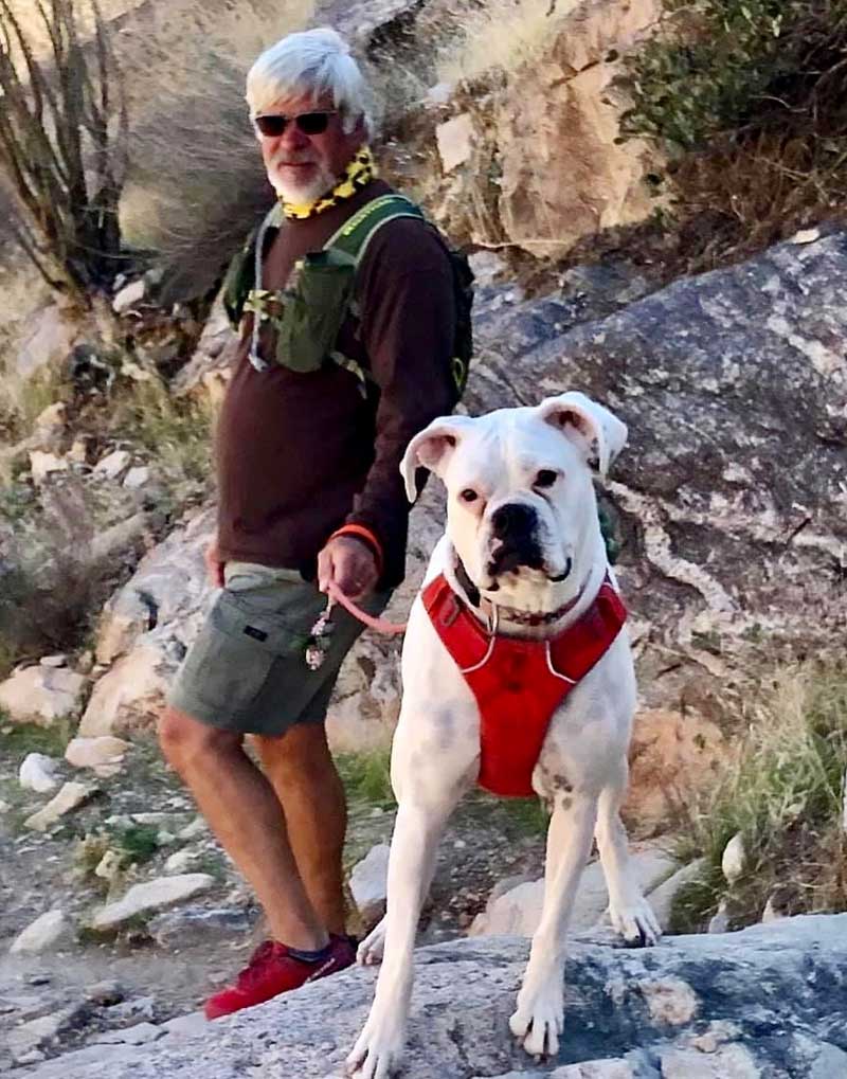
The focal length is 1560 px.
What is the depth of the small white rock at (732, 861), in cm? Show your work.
Opposite edges: (736, 833), (730, 883)
Real size ~ 12.7 cm
Size in the image = sqrt((736 - 730)**2 + (883 - 833)**2) = 50 px
Distance from the camera = focal length * real size / size in the image = 1560 * 12.7 / 50 = 396.2 cm
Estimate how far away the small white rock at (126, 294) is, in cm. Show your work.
Opposite edges: (113, 309), (145, 283)
Real size ~ 22.5 cm
Size in the image = sqrt((145 - 113)**2 + (309 - 283)**2) = 41 px
Distance from the camera = focal length * real size / size in the image = 1560 * 22.5 / 41 = 856.1 cm
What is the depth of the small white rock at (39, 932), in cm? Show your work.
Opposite edges: (10, 954), (66, 914)
Real size ~ 20.6 cm
Size in the image = sqrt((66 - 10)**2 + (954 - 914)**2) = 69 px
Distance from the camera = focal length * real size / size in the image = 1560 * 20.6 / 69 = 465.7 cm
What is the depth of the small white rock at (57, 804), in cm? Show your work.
Opposite edges: (29, 830), (87, 784)
Real size ~ 26.0 cm
Size in the image = sqrt((87 - 29)**2 + (830 - 784)**2) = 74 px
Distance from the camera = focal length * real size / size in the image = 1560 * 26.0 / 74 = 548.1 cm
